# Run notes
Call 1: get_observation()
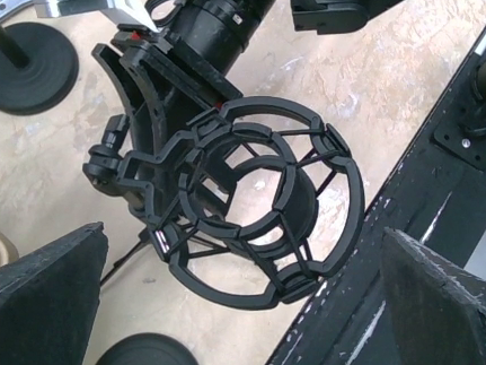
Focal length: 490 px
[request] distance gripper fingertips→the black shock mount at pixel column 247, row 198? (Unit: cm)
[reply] 36.8
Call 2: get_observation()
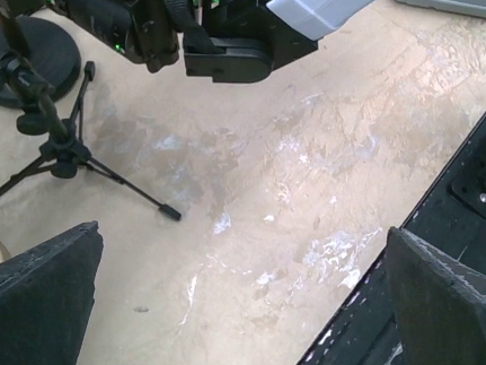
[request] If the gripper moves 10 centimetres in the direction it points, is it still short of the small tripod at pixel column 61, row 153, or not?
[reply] Yes
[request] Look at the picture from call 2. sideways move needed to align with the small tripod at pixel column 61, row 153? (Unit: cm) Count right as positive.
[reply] -17.1
